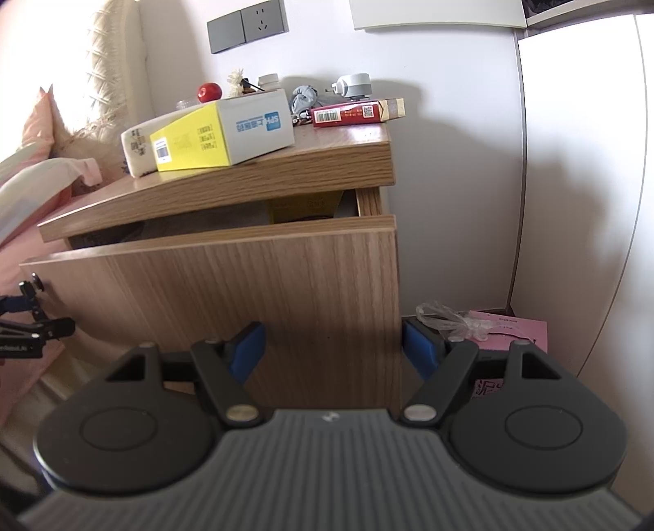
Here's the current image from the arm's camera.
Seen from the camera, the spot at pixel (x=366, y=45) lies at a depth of 49.4 centimeters.
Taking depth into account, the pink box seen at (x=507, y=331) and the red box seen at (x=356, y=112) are 41.8 centimeters apart.
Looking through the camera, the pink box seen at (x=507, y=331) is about 44.0 centimeters away.
